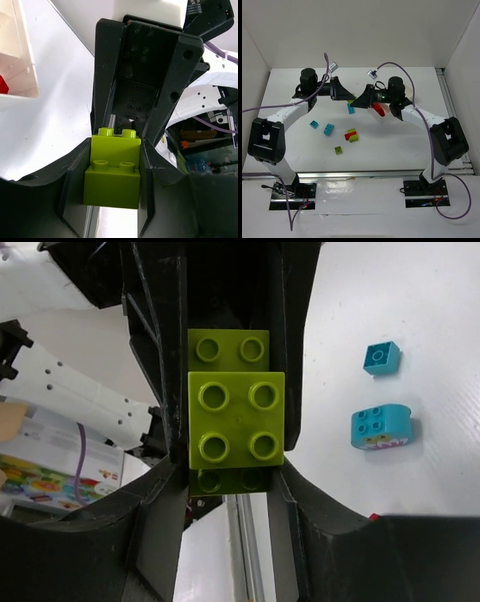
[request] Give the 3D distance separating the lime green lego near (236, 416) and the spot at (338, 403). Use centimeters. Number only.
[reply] 35.2
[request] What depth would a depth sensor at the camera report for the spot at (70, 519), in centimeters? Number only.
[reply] 7.0
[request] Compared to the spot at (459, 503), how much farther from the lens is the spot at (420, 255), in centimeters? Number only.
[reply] 13.9
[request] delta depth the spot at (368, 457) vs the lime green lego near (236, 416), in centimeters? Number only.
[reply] 26.5
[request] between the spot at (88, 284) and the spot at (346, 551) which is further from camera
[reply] spot at (88, 284)
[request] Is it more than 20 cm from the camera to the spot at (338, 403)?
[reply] yep
